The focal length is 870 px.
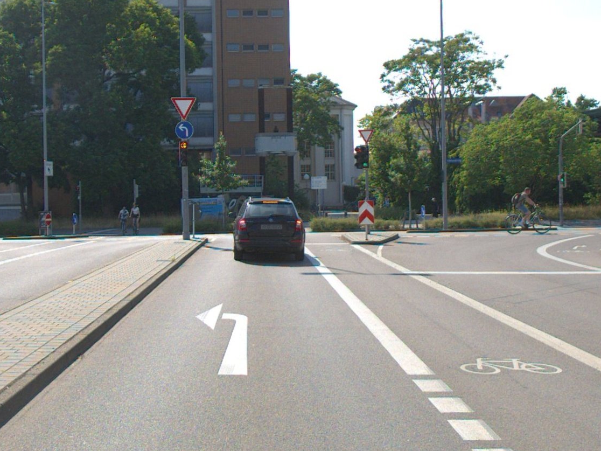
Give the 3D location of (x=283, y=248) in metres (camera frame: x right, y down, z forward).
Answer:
(-0.41, 0.51, 20.66)

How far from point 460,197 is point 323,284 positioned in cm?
6092

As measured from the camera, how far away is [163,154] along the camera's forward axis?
78.3 m

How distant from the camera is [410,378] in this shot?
293 inches

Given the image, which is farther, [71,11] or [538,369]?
[71,11]

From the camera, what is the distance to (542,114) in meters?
58.8

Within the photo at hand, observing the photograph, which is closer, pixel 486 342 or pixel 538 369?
pixel 538 369

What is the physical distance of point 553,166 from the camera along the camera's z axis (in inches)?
2241

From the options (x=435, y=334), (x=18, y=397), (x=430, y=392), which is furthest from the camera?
(x=435, y=334)

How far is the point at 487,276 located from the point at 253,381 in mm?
10568

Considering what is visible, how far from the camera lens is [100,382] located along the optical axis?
721 centimetres

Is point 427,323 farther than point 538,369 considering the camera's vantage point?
Yes

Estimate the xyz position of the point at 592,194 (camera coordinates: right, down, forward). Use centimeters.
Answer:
(2327, -237, 6981)

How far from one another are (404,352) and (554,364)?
143 centimetres

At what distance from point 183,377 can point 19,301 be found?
20.2 feet

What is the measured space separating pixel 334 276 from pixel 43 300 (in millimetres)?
6612

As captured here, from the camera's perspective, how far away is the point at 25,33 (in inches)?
2957

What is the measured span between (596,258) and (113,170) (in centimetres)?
4875

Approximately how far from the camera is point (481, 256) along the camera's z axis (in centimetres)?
2264

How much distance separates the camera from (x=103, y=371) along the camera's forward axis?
296 inches

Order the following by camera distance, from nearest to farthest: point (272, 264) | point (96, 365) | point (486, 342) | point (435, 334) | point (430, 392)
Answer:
point (430, 392) → point (96, 365) → point (486, 342) → point (435, 334) → point (272, 264)

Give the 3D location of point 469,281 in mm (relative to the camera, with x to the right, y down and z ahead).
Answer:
(3083, 975, 15985)

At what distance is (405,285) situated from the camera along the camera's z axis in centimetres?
1517
